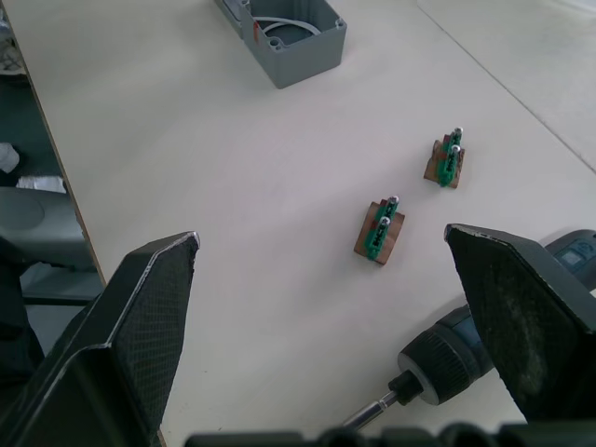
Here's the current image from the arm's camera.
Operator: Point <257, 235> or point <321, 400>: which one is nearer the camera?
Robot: point <321, 400>
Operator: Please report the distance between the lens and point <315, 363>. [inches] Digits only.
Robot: 9.3
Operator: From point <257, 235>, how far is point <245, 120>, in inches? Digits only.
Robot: 4.4
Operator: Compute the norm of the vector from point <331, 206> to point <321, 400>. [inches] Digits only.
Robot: 5.4
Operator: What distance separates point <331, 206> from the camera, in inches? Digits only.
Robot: 11.1
